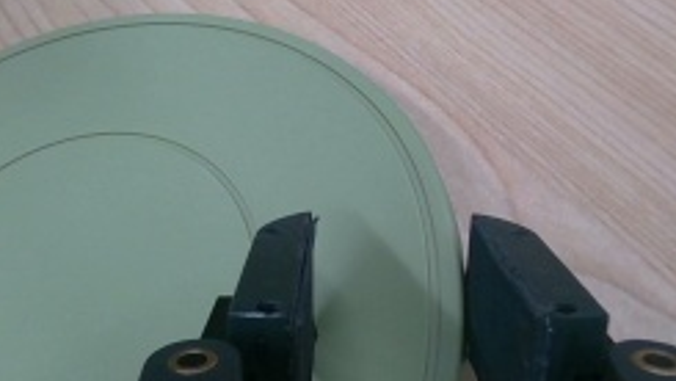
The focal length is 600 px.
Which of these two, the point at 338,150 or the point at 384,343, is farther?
the point at 338,150

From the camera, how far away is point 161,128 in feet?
0.46

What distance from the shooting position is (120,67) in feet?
0.52

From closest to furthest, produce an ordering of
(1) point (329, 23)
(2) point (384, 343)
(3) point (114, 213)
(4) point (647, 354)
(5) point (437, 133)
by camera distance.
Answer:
(4) point (647, 354) < (2) point (384, 343) < (3) point (114, 213) < (5) point (437, 133) < (1) point (329, 23)

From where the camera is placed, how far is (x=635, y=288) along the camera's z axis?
0.12 meters

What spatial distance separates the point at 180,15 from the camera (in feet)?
0.54

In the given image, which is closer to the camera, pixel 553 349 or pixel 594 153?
pixel 553 349

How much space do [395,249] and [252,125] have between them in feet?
0.16

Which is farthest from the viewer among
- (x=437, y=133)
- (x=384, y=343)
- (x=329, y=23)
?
(x=329, y=23)

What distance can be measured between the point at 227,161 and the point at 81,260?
36 millimetres

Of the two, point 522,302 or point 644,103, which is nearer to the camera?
point 522,302

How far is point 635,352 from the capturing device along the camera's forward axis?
0.07 meters

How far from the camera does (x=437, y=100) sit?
0.501 ft

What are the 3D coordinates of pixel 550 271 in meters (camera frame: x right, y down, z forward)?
(0.028, 0.011, 0.079)

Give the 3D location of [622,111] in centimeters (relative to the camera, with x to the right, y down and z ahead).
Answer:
(6.8, -1.9, 14.3)

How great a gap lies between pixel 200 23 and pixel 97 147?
4.5cm

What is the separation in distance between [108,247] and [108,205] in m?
0.01

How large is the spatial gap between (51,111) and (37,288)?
0.05m

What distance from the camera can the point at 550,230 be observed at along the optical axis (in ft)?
0.43

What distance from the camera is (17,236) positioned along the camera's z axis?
12.7cm

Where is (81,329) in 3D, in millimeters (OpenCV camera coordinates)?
(-47, 25, 108)

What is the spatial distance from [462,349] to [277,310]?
0.125ft

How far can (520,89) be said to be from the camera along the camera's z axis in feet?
0.49
